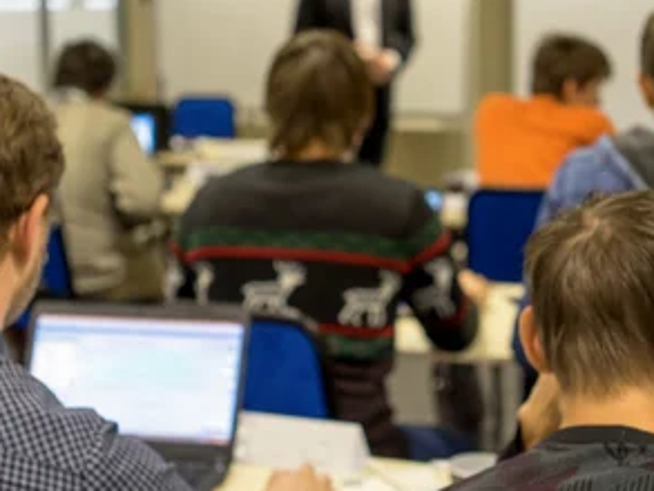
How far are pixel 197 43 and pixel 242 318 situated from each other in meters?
6.00

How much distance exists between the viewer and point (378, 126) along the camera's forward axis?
582cm

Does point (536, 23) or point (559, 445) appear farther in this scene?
point (536, 23)

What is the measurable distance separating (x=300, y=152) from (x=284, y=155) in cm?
4

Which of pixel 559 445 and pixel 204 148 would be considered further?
pixel 204 148

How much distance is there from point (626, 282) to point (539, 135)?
10.5 ft

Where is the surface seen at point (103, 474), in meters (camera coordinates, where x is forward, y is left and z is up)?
(1.23, 0.21, -0.21)

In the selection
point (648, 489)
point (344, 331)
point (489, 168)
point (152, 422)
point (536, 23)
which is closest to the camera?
point (648, 489)

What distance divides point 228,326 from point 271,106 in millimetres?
636

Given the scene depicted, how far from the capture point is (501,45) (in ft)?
24.8

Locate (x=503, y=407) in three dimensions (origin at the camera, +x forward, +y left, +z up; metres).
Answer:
(4.59, -0.62, -0.57)

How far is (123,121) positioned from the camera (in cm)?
441

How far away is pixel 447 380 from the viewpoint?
390 centimetres

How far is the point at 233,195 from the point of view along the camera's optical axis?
259 centimetres

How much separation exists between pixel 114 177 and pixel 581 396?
3303mm

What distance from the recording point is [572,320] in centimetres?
122

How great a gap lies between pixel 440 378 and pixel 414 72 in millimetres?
3782

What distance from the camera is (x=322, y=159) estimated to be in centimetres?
263

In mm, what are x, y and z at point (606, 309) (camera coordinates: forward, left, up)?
(1206, -260, -59)

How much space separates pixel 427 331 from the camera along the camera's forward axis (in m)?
2.78

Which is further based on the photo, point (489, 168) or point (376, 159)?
point (376, 159)

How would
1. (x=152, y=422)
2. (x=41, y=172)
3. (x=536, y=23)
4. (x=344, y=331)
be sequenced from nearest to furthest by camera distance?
(x=41, y=172)
(x=152, y=422)
(x=344, y=331)
(x=536, y=23)

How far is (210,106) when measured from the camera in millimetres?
7357
